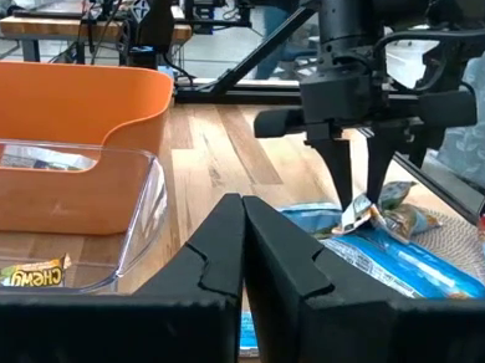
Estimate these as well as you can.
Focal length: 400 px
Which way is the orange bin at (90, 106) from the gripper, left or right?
Left.
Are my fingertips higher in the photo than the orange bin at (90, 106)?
No.
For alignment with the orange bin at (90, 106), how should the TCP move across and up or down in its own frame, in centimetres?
Left 16.5 cm, then down 7.0 cm.
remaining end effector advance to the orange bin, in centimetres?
40.0 cm.
